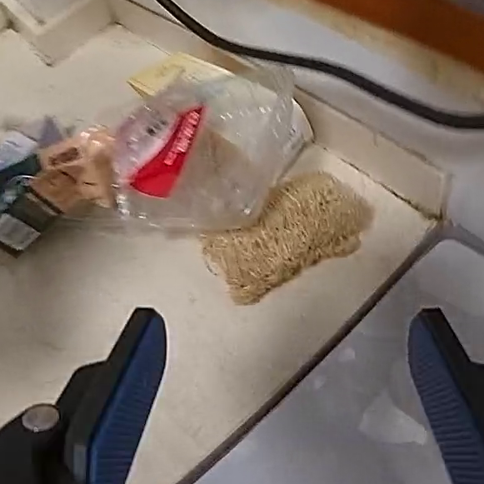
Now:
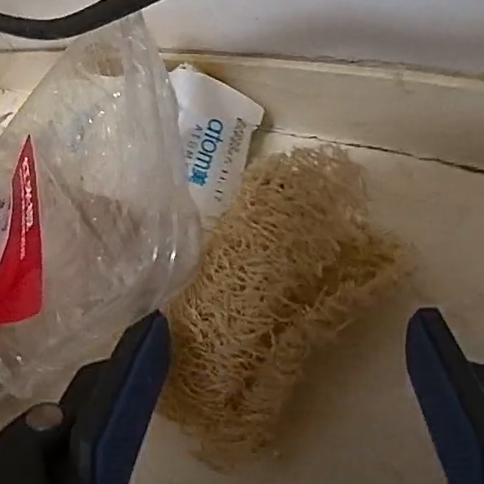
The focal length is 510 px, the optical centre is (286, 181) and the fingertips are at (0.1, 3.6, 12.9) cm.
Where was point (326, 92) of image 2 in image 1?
[340, 129]
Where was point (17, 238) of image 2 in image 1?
[169, 151]
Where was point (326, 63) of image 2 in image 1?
[345, 116]
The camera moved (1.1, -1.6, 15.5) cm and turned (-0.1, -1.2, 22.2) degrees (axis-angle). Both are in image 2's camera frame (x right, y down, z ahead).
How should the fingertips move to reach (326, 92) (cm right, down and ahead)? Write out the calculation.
In image 1: (340, 129)
Lens distortion: small
With the camera's turn undone = (340, 129) rotated by (0.1, 1.2, -22.2) degrees = (327, 109)
Disparity in y = 109 − 92 = 17 px
Pixels from centre = 109 − 181 = -72 px
Depth = (focal length × move down − pixels from centre × move ahead) ÷ disparity = (510 × (-1.6) − (-72) × 15.5) ÷ 17 = (-816 − (-1116)) ÷ 17 = 300 ÷ 17 = 17.6 cm
Right of the camera = (x − centre x) × depth ÷ focal length = (326 − 286) × 17.6 ÷ 510 = 1.4 cm
Down from the camera = (y − centre y) × depth ÷ focal length = (92 − 181) × 17.6 ÷ 510 = -3.1 cm
From the fingertips = (right, down, depth) − fingertips = (1.4, -3.1, 17.6) − (0.1, 3.6, 12.9) = (1.3, -6.7, 4.7) cm
Would closing now pinch that exact spot? no
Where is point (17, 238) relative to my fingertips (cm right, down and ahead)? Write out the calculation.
In image 1: (169, 151)
Lens distortion: too large to triangulate
Estimated depth ≈ 13.1 cm
Right of the camera ≈ -7.7 cm
Down from the camera ≈ 1.6 cm
From the fingertips = (right, down, depth) − fingertips = (-7.7, 1.6, 13.1) − (0.1, 3.6, 12.9) = (-7.8, -2.0, 0.2) cm
Would closing now pinch that exact spot? no
